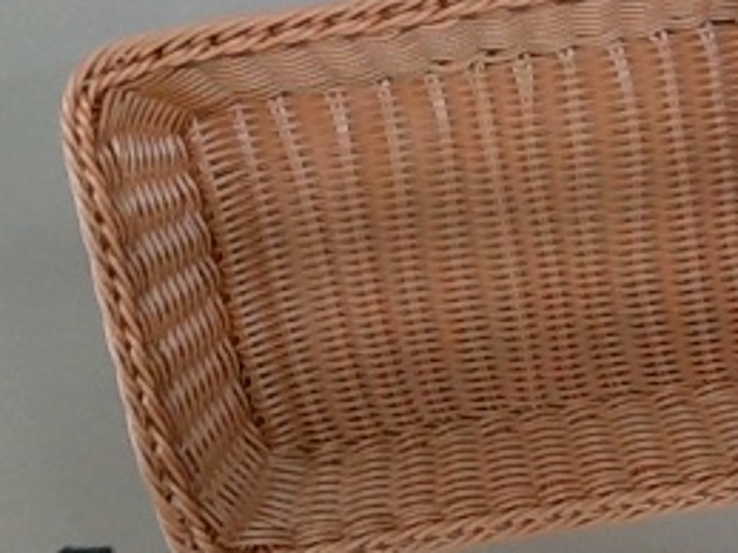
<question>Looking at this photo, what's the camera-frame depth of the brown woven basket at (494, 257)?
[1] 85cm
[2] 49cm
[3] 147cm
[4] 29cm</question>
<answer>2</answer>
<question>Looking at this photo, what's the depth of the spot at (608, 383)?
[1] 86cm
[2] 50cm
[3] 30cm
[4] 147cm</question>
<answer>2</answer>
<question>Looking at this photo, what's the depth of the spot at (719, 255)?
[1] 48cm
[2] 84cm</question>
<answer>1</answer>
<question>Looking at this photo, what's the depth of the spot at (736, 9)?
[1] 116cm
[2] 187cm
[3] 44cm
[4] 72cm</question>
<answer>3</answer>
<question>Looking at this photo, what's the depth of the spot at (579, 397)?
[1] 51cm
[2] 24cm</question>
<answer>1</answer>
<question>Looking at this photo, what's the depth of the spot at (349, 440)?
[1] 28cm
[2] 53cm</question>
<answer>2</answer>
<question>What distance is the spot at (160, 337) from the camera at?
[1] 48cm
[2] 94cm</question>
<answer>1</answer>
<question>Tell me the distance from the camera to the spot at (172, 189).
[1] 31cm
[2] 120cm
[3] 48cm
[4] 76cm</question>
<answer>3</answer>
